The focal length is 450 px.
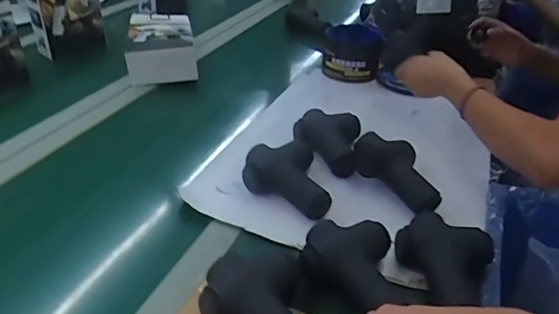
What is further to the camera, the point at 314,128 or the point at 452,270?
the point at 314,128

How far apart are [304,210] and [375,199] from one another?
11.1cm

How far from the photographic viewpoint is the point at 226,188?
64.7 centimetres

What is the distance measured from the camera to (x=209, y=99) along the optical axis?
97.2cm

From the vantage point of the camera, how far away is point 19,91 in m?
0.889

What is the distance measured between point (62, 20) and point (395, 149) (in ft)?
2.495

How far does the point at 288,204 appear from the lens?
0.611m

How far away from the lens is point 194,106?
3.110 feet

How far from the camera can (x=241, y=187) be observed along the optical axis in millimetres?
645

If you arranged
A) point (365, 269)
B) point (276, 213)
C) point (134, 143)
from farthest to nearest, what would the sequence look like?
1. point (134, 143)
2. point (276, 213)
3. point (365, 269)

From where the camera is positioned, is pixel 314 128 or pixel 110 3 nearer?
pixel 314 128

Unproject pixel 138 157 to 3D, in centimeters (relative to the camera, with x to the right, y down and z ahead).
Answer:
(-28.2, 0.2, 89.8)

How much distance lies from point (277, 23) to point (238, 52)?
0.614 feet

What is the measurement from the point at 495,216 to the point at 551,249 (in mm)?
100

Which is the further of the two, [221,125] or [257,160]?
[221,125]

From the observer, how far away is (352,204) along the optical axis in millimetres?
640

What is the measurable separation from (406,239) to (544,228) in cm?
23.8

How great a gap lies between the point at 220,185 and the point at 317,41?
0.671 m

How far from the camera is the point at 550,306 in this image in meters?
0.663

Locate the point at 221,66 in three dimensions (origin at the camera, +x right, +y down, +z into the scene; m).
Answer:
(-0.130, -0.203, 1.008)

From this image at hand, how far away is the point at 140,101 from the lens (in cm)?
92.1

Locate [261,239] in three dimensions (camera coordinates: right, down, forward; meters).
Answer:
(-0.023, 0.103, 0.558)

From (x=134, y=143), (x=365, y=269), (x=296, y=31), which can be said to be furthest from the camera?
(x=296, y=31)
